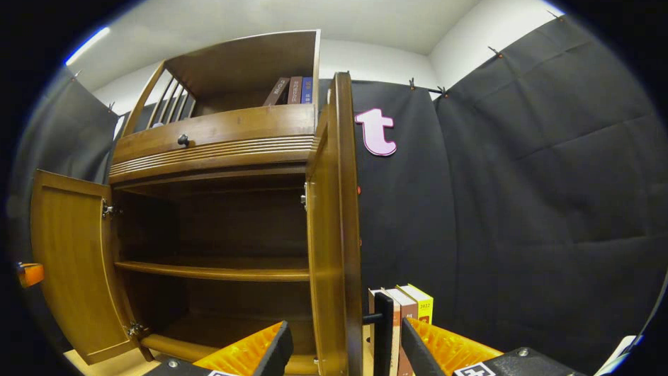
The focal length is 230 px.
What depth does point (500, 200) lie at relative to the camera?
0.776 m

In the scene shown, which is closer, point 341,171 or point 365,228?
point 341,171

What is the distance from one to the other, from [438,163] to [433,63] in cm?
158.1

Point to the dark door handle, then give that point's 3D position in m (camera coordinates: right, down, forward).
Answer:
(382, 343), at (0.042, 0.153, 0.152)

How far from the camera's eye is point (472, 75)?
0.927m

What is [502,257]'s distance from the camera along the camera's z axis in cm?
71.2

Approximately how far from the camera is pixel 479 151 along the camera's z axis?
0.903 meters

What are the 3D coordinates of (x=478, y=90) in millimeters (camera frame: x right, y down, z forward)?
(725, -607, 898)

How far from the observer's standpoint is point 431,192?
1018 mm

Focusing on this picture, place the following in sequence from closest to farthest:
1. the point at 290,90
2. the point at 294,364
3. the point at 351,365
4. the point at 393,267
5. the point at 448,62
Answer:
the point at 351,365 < the point at 294,364 < the point at 290,90 < the point at 393,267 < the point at 448,62

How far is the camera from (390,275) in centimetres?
91.6

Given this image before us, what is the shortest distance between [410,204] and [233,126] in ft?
2.720

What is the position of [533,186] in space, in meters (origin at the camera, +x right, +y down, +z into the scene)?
(0.766, -0.042, 0.625)

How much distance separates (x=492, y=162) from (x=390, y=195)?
1.686 ft

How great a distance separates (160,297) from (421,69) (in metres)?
2.579

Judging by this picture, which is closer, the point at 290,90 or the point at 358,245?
the point at 358,245

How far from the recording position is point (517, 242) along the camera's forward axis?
2.172 feet

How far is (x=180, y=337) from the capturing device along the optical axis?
46.7 centimetres
